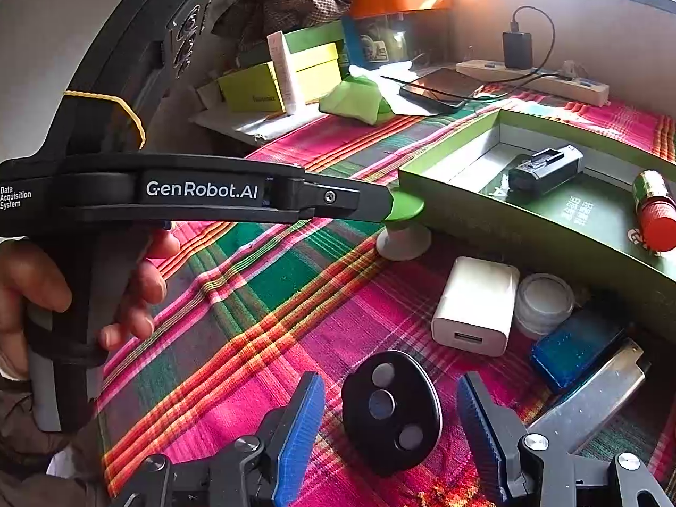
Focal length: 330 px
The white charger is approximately 32 mm in width.
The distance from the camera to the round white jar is 132 mm.
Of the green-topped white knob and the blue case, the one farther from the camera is the green-topped white knob.
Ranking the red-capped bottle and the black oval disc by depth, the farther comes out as the red-capped bottle.
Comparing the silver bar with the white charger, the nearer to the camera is the silver bar.
